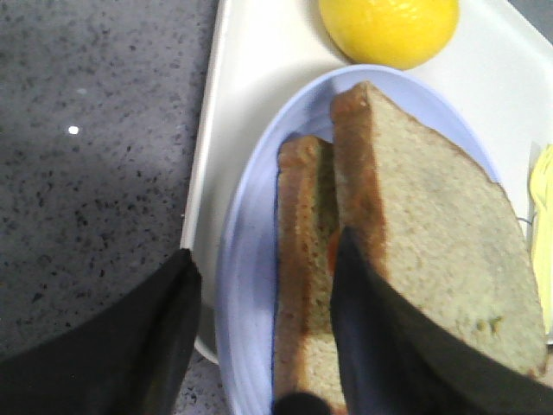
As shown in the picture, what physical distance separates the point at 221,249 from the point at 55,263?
0.192 feet

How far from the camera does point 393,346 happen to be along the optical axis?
3.21 inches

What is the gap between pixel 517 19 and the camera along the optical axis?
1.256 feet

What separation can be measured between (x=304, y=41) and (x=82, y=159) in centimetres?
13.1

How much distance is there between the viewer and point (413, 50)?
0.21 metres

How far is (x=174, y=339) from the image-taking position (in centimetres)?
9.7

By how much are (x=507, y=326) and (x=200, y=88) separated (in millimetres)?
176

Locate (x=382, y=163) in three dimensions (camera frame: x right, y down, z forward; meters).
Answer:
(0.040, -0.009, 0.163)

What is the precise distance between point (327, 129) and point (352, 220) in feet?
0.22

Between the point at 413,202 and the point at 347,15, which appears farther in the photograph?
the point at 347,15

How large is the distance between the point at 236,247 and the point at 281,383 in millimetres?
56

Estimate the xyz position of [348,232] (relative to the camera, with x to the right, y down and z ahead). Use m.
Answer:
(0.022, 0.013, 0.129)

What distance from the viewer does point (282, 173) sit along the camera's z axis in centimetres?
18.4

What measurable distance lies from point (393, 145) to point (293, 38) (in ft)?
0.30

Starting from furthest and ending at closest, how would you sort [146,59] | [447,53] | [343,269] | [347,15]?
[447,53] → [347,15] → [146,59] → [343,269]

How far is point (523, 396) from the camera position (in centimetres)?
6.3

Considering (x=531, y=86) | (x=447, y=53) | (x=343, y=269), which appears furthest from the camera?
(x=531, y=86)

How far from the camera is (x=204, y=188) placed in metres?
0.19

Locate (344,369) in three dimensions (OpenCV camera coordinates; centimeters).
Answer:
(1.7, 4.7, 11.0)

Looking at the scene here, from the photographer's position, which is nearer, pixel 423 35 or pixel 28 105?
pixel 28 105

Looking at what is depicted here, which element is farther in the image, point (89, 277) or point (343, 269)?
point (89, 277)

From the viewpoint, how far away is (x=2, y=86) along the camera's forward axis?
5.73 inches

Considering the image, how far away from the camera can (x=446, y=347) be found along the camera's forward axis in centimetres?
7.6
